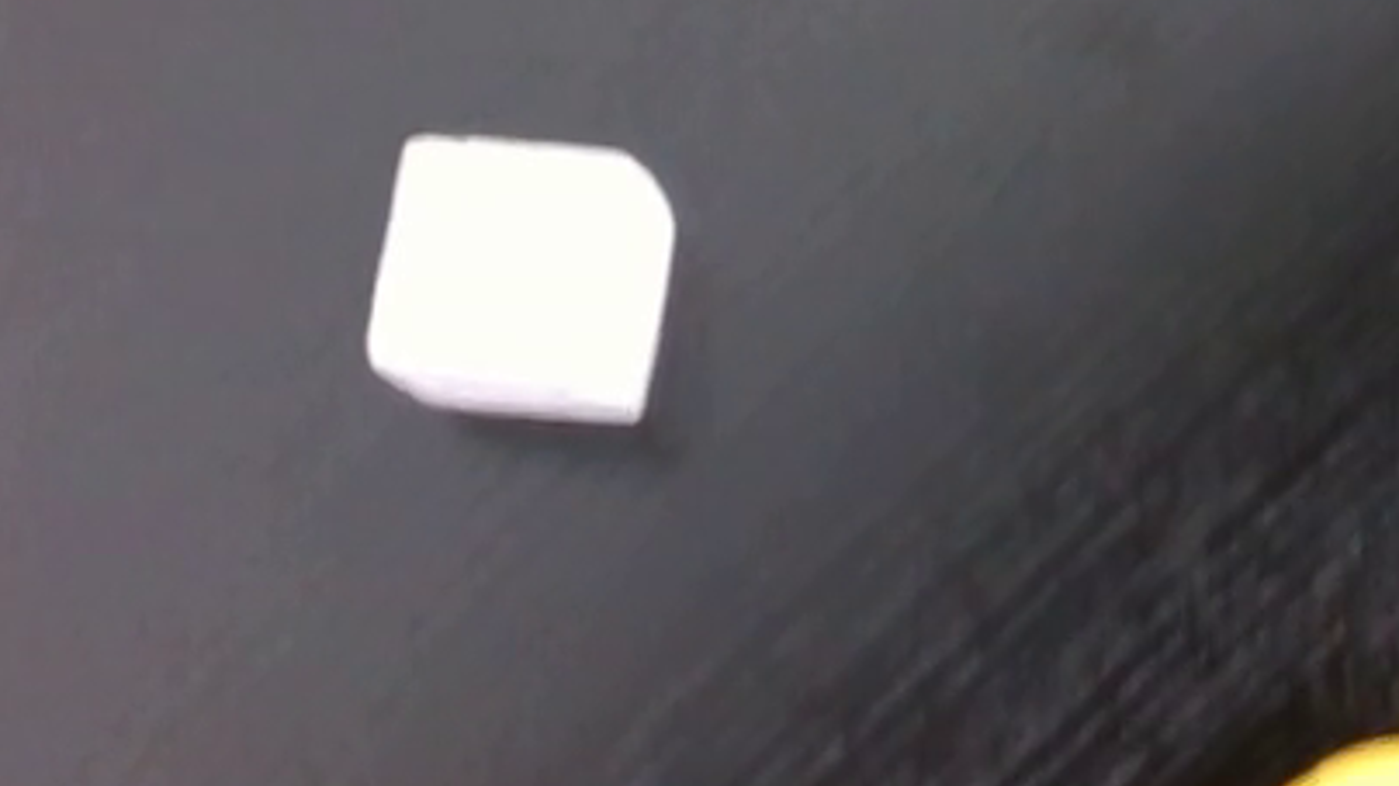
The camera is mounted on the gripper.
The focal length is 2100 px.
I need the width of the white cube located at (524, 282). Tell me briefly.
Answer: I'd put it at 0.042 m.
